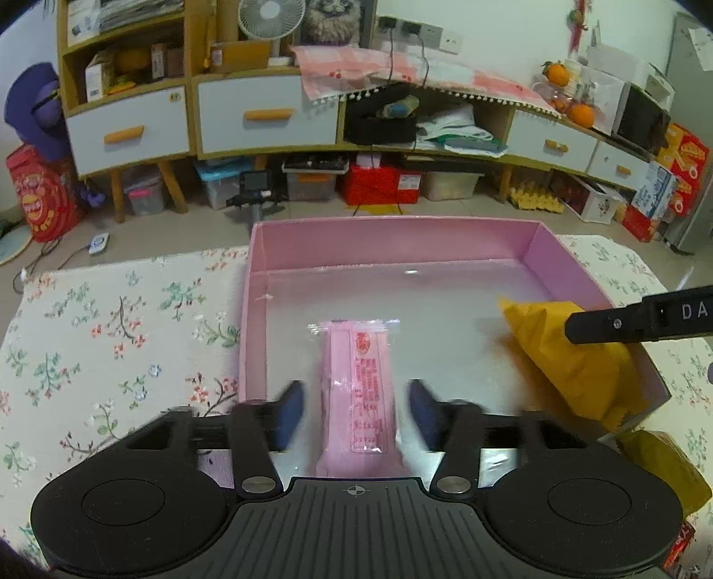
Say how far point (202, 278) is from the pink box at (561, 261).
[A] 29.7 cm [B] 14.0 cm [C] 6.6 cm
A
Point (345, 368) nearer to the lens than the pink box at (561, 261)?
[A] No [B] Yes
B
Depth to point (287, 67), please.
[A] 143.5 cm [B] 13.6 cm [C] 65.5 cm [D] 29.9 cm
C
Which has the lower depth value, point (272, 372) or the pink snack packet at (358, 392)?
[A] the pink snack packet at (358, 392) [B] point (272, 372)
A
Looking at this photo, what's the depth of point (220, 165)?
[A] 546.1 cm [B] 292.5 cm [C] 156.7 cm [D] 84.0 cm
D
distance camera point (202, 278)
[A] 47.8 cm [B] 24.0 cm [C] 12.1 cm [D] 6.1 cm
B
How long would a straight line from point (287, 67) to point (265, 158) be?
[A] 26.5 cm [B] 13.2 cm
A
